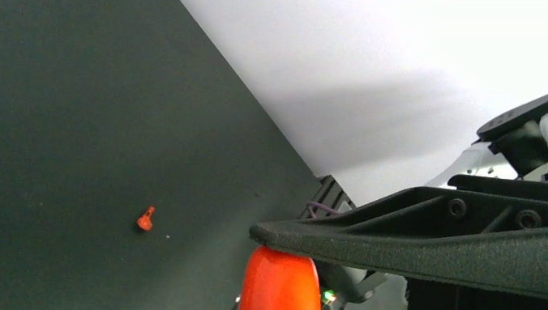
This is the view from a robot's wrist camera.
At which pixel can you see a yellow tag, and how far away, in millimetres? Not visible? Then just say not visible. not visible
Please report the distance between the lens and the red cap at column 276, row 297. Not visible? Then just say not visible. About 96 millimetres from the camera.
